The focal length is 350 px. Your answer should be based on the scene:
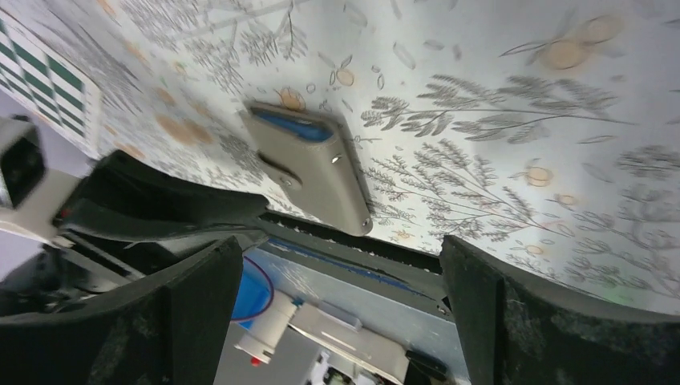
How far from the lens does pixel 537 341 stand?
75 millimetres

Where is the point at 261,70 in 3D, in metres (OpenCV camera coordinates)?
(-0.045, -0.070, 0.191)

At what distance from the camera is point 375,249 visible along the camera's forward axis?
1.084ft

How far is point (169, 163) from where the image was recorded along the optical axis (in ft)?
1.408

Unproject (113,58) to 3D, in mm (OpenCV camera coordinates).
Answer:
(-179, -107, 267)

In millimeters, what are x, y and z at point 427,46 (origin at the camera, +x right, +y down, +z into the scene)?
(32, -57, 130)

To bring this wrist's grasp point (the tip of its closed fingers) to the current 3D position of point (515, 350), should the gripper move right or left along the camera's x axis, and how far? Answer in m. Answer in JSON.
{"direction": "right", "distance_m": 0.043}

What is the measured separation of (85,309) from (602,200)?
0.607ft

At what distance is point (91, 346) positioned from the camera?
0.060 m

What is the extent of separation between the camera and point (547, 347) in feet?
0.233

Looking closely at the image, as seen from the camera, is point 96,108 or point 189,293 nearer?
point 189,293

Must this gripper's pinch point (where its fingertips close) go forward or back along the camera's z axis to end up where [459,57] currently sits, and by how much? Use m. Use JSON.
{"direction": "back", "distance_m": 0.022}

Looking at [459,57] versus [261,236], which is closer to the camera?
[459,57]

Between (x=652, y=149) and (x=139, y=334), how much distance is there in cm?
16.6

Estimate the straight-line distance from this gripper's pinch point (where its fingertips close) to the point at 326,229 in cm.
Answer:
21.6

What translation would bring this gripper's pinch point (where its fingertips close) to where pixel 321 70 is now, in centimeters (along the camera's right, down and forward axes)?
(-1.0, -7.9, 1.9)

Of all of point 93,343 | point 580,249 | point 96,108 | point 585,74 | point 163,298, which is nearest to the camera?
point 93,343

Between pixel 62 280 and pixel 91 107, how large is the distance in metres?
0.235

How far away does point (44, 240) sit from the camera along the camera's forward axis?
0.213 meters

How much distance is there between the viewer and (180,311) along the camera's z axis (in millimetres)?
92

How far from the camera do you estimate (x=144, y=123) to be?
354 millimetres

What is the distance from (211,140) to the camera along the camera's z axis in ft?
1.002

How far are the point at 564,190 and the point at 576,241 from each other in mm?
42

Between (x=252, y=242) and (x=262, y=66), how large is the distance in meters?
0.125

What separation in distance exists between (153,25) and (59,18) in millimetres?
114

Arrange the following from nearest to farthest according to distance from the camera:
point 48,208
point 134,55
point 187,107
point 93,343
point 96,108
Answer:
point 93,343 < point 48,208 < point 134,55 < point 187,107 < point 96,108
